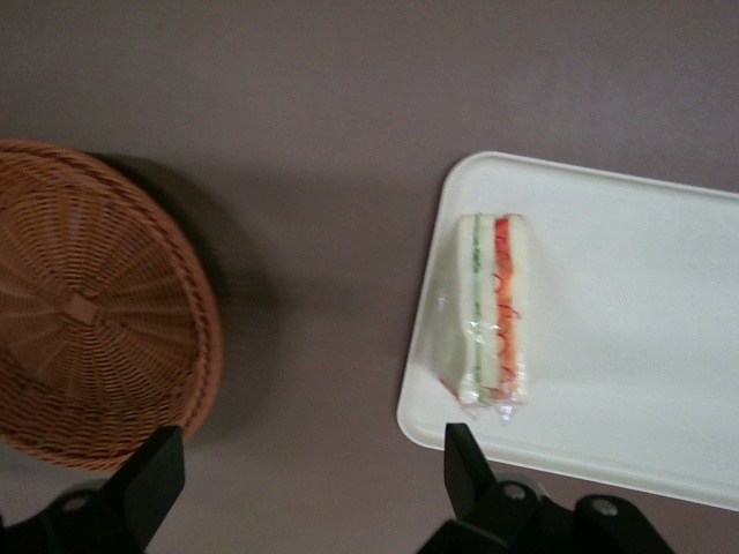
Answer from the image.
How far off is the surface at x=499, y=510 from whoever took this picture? 98 mm
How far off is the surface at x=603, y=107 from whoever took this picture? 324 mm
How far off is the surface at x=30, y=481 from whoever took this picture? 498 mm
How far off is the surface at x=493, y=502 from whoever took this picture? 101 mm
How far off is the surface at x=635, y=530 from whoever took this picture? 91 mm
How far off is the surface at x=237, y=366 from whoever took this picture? 424 mm
